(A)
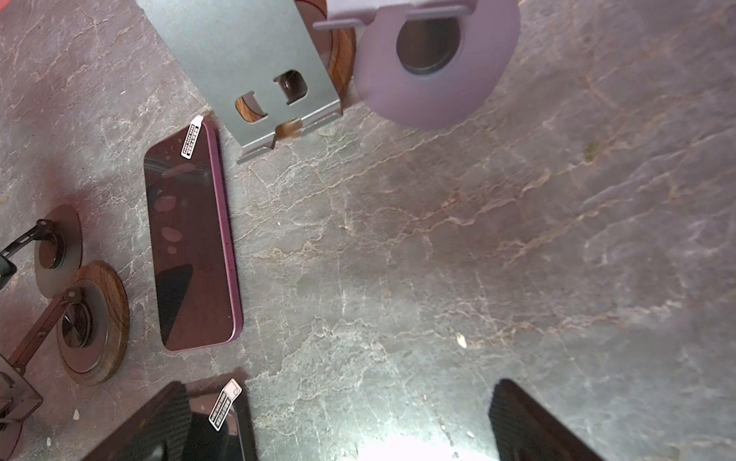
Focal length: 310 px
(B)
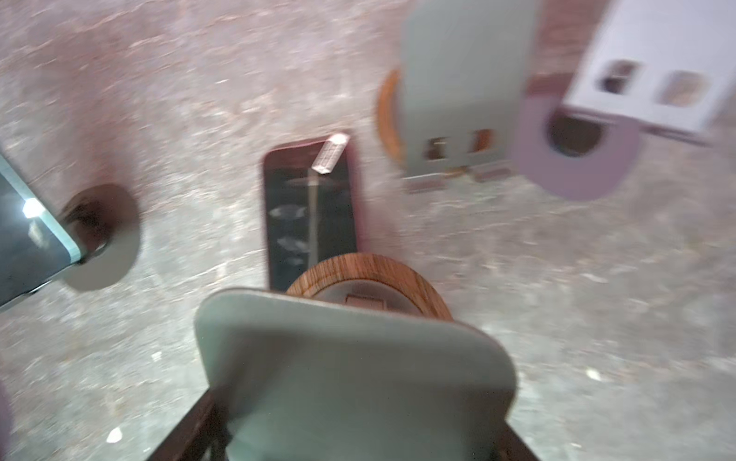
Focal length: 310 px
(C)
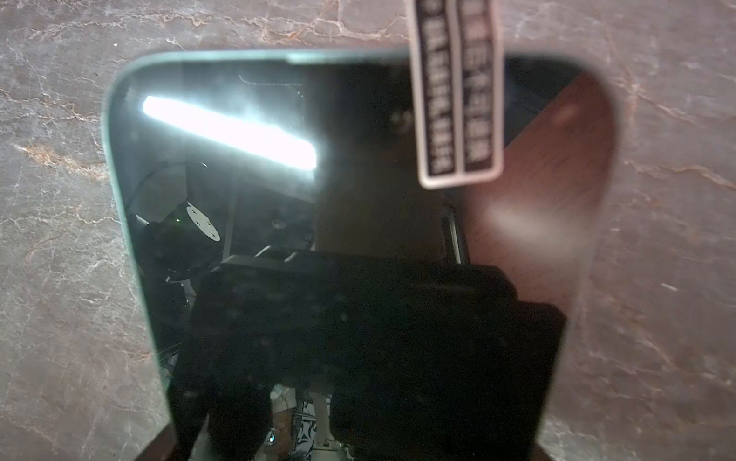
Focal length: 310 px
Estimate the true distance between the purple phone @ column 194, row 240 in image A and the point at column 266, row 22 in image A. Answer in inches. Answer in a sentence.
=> The estimated distance from the point at column 266, row 22 in image A to the purple phone @ column 194, row 240 in image A is 5.5 inches.
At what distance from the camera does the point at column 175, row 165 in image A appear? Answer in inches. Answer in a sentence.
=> The camera sees the point at column 175, row 165 in image A at a depth of 8.6 inches.
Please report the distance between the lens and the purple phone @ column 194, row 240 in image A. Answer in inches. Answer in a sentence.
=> Relative to the camera, the purple phone @ column 194, row 240 in image A sits at a depth of 8.2 inches.
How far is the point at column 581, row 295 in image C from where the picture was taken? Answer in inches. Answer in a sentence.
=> The range from the camera to the point at column 581, row 295 in image C is 6.5 inches.
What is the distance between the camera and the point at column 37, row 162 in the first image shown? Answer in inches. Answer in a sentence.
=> The camera sees the point at column 37, row 162 in the first image shown at a depth of 11.9 inches.
